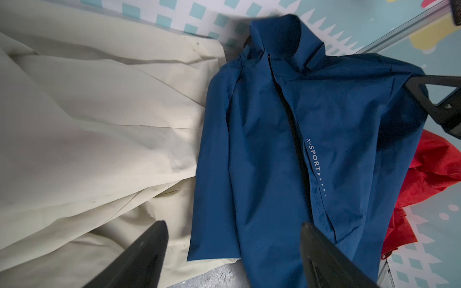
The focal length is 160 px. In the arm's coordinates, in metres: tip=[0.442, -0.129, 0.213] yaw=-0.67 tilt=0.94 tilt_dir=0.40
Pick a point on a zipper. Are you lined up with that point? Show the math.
Zipper: at (293, 127)
Spot straight below the gripper: (166, 210)
Error right in the image ~ 0.157 m
Error up in the image ~ 0.117 m
Image right, in the arm's axes = (cos(yaw), sin(yaw)) = (cos(-0.67), sin(-0.67)) = (0.784, -0.621)
Image up, in the arm's axes = (-sin(yaw), cos(yaw)) = (0.621, 0.784)
Move = error right * image right + error up * image up = 0.157 * (0.784, -0.621) + 0.117 * (0.621, 0.784) = (0.196, -0.006) m
Goal = tip + move = (0.442, -0.129) + (0.196, -0.006) = (0.638, -0.135) m
Distance to move = sqrt(0.196**2 + (-0.006)**2) = 0.196 m
Lined up (within 0.02 m)? 0.196 >= 0.02, so no
